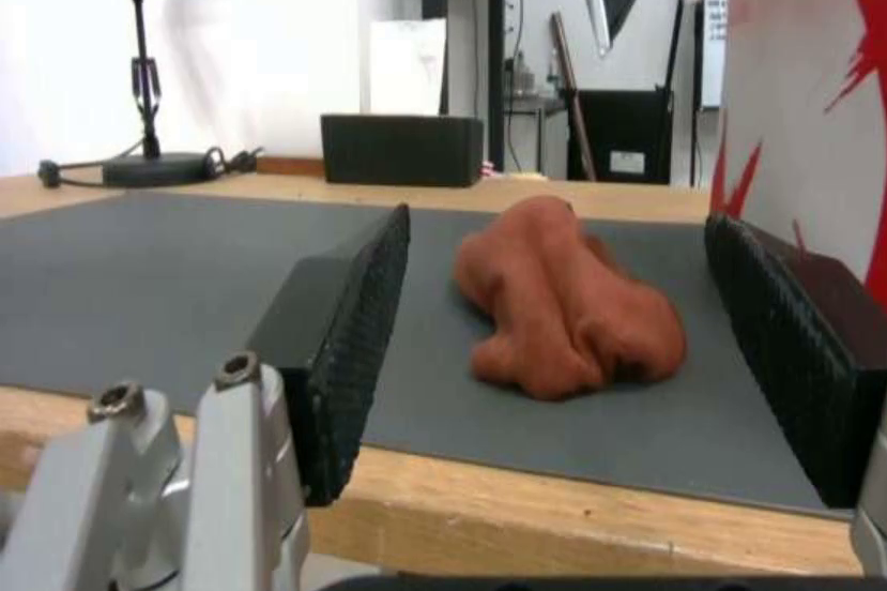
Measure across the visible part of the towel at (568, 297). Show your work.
True span ≈ 11.8 cm
Edge pixels: (549, 196), (586, 392)
Apparent span = sqrt((586 - 549)^2 + (392 - 196)^2) = 199 px
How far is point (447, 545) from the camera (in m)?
0.186
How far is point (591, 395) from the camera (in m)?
0.251
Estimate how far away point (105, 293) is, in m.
0.369
